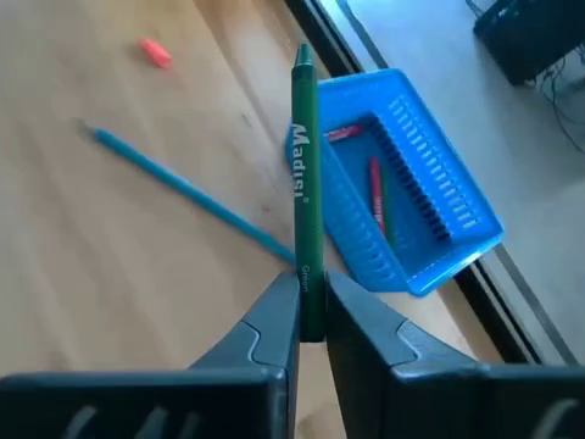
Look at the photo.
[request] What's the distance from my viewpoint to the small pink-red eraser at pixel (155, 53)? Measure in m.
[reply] about 0.277 metres
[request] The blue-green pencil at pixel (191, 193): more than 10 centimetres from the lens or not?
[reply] yep
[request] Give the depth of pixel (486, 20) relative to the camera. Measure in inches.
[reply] about 92.4 inches
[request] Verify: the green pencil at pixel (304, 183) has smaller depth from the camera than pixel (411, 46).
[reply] yep
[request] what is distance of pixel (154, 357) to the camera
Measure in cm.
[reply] about 20.8 centimetres
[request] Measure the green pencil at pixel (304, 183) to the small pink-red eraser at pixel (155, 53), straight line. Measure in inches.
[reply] about 9.1 inches
